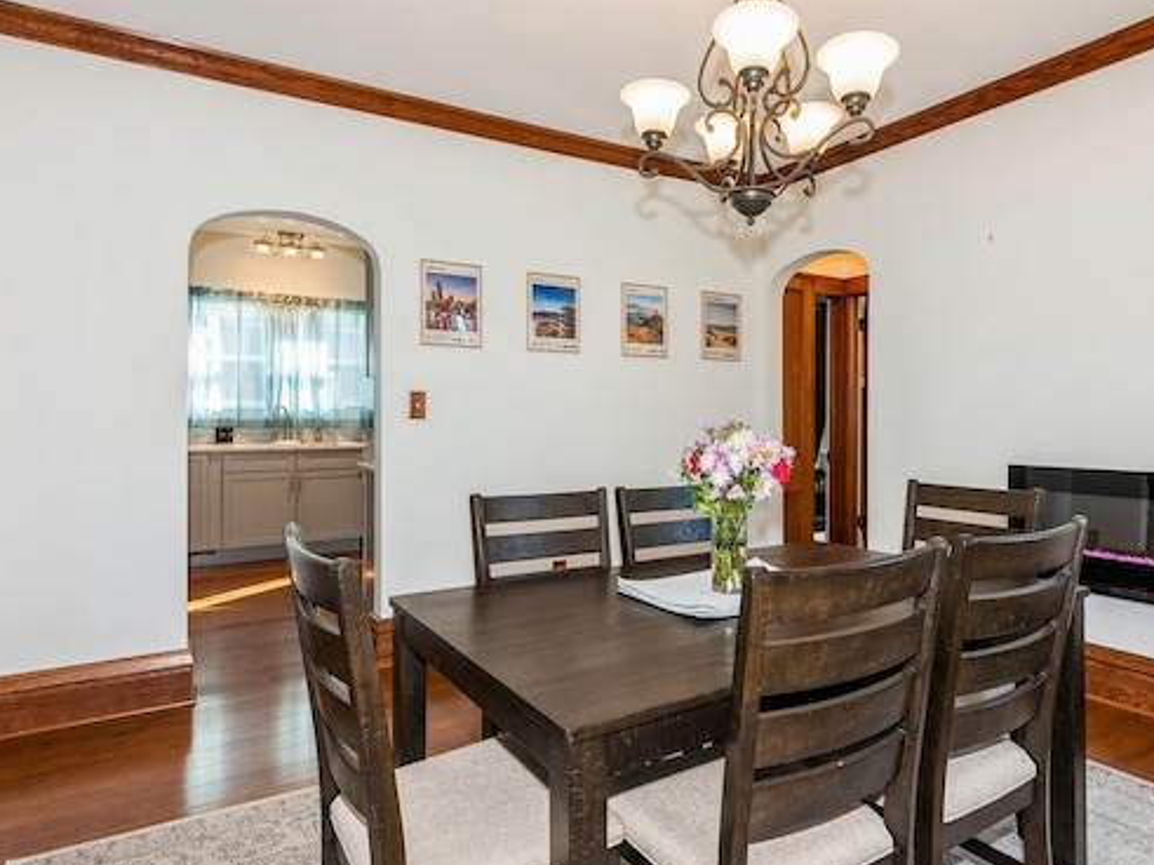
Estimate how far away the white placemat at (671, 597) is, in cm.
190.9
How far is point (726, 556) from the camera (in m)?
1.965
